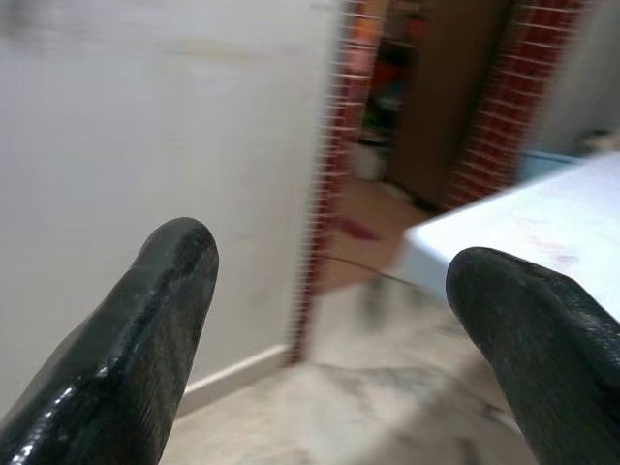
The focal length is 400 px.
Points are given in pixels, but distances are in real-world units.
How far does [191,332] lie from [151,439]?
22 mm

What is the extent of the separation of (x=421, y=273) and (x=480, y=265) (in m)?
0.290

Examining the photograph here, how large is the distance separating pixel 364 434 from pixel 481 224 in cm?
69.7

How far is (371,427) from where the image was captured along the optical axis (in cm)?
94.2

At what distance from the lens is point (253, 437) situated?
88.2 cm

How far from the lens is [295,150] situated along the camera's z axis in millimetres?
779

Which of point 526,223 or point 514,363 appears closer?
point 514,363

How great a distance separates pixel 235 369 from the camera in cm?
93.9

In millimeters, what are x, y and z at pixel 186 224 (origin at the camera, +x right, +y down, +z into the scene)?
(-30, -1, 92)

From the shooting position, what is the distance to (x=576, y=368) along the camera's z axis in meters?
0.062

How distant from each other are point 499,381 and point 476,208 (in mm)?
418

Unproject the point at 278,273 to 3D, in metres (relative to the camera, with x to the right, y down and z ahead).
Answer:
(-0.082, 0.100, 0.889)

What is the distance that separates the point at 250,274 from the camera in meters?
0.840

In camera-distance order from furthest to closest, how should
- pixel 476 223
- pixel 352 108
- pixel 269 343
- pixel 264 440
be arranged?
pixel 269 343, pixel 264 440, pixel 352 108, pixel 476 223

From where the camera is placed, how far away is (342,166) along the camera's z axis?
0.829 metres

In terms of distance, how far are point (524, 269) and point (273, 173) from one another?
71.3 centimetres

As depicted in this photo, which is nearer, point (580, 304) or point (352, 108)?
point (580, 304)

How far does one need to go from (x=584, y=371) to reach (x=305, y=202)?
791mm

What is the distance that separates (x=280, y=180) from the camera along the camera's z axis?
78.8cm

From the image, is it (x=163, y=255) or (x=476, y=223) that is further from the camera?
(x=476, y=223)

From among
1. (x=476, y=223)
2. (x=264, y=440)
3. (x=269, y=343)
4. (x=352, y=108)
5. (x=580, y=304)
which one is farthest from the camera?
(x=269, y=343)

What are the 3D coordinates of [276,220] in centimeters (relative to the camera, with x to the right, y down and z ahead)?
(-7.9, -1.9, 82.2)

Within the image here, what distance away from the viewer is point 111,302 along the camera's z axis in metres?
0.065
